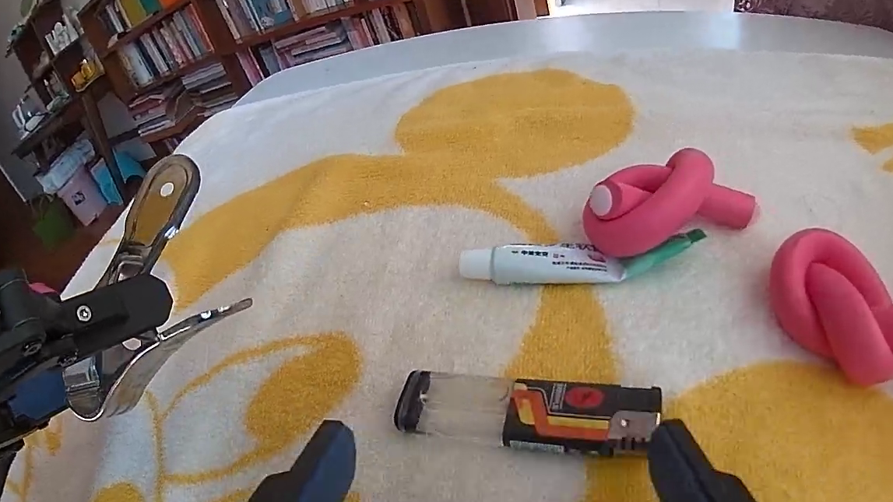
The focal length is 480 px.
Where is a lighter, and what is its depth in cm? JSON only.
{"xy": [530, 413], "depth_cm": 13.9}
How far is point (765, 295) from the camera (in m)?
0.156
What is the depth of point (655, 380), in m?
0.145
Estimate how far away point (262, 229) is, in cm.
25.3
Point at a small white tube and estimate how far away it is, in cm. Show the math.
Pixel: (542, 265)
Endpoints: (459, 272), (679, 254)
Span in the image = sqrt((679 - 459)^2 + (272 - 254)^2) = 221 px
True span: about 8.2 cm
Depth = focal length * true span / span in the image = 480 * 8.2 / 221 = 17.8 cm
